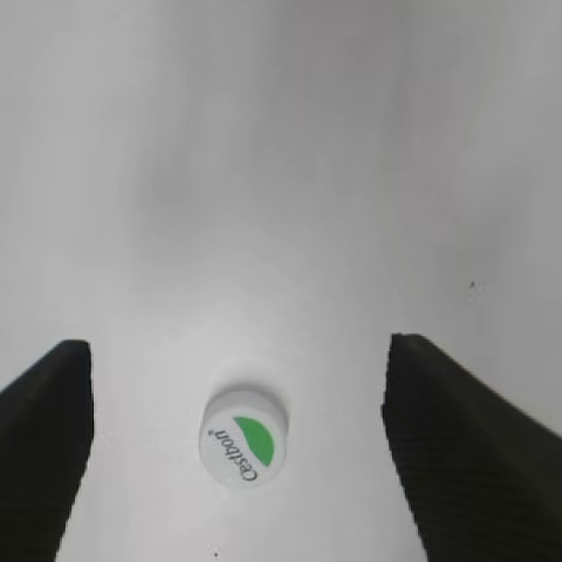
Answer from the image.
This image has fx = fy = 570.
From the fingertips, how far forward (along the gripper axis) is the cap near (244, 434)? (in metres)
About 0.055 metres, forward only.
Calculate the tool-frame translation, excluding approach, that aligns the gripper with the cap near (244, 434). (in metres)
It's 0.002 metres right and 0.063 metres down.
